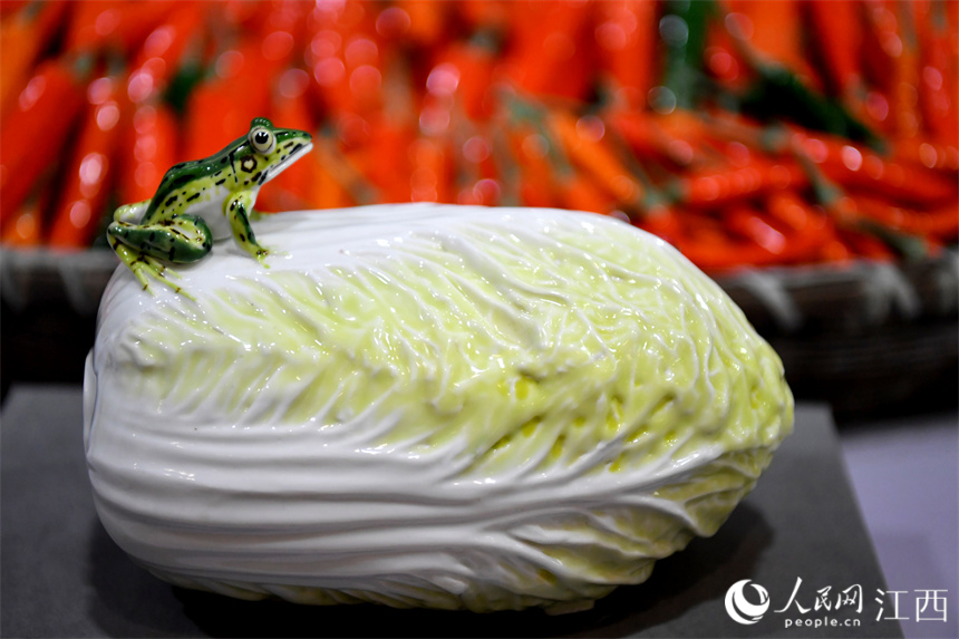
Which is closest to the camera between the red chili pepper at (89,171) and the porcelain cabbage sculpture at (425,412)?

The porcelain cabbage sculpture, I think.

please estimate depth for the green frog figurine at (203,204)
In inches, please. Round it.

It's about 18in away.

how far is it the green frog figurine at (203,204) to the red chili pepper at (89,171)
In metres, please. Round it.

Around 0.29m.

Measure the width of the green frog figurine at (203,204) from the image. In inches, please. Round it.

Somewhere near 2in.

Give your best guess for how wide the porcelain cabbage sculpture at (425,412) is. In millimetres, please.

Best guess: 136mm.

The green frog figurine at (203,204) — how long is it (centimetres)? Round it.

Somewhere around 8cm.

